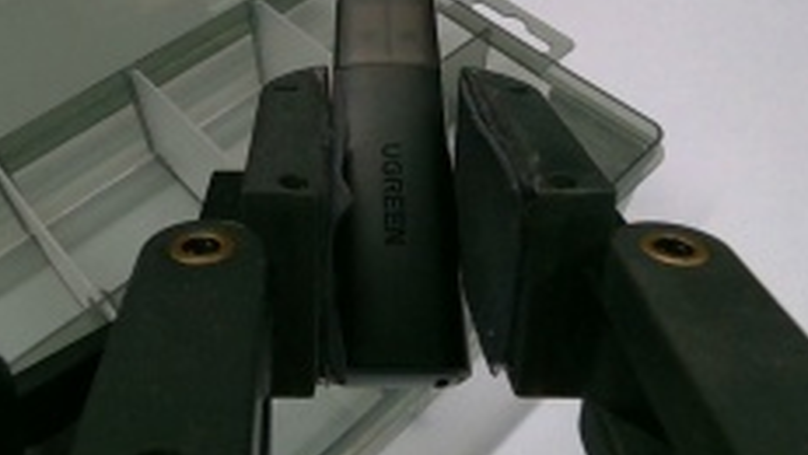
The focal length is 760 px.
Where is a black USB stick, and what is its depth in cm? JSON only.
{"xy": [397, 278], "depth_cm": 8.8}
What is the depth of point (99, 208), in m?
0.25
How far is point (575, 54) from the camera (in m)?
0.29
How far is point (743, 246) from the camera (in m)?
0.23
